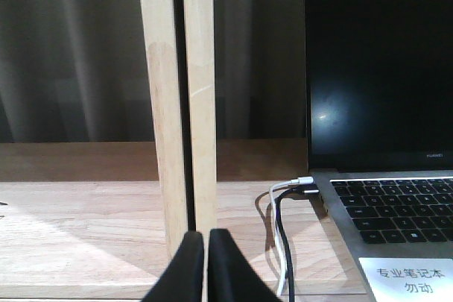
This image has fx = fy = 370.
**Question:** Determine the left-right offset of the small white sticker from the fingertips. Measure in meters.
**Answer:** 0.159m to the right.

**Question:** What's the range from the camera to the small white sticker? Measure in meters.
**Answer:** 0.305m.

**Question:** How much up or down, in tool terms, separates the jaws' aim from the small white sticker? Measure in meters.
**Answer:** 0.130m down.

